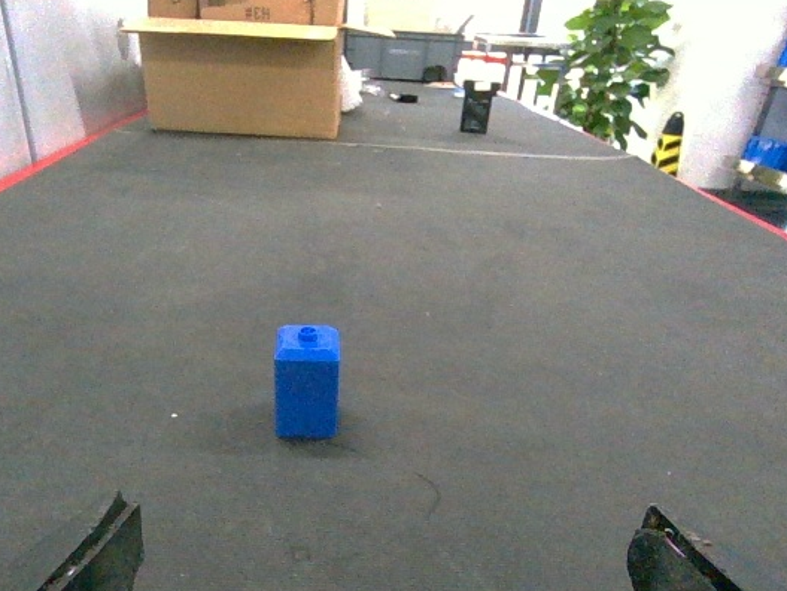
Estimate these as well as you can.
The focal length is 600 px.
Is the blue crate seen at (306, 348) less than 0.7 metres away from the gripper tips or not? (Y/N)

Y

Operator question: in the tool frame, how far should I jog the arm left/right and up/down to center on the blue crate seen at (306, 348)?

0.031 metres to the left, 0.136 metres down

